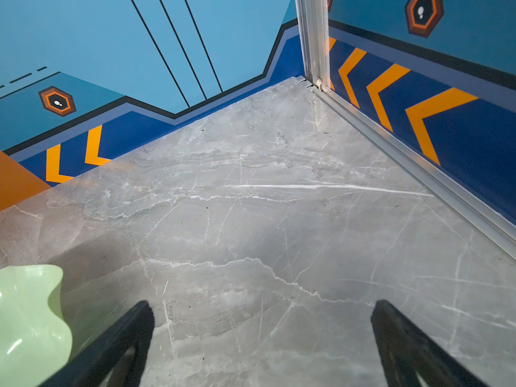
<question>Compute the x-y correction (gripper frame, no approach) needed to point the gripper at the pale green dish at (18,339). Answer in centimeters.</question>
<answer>24.3 centimeters left / 13.5 centimeters down</answer>
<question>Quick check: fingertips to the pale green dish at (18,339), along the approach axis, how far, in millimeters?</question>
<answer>69 millimeters</answer>
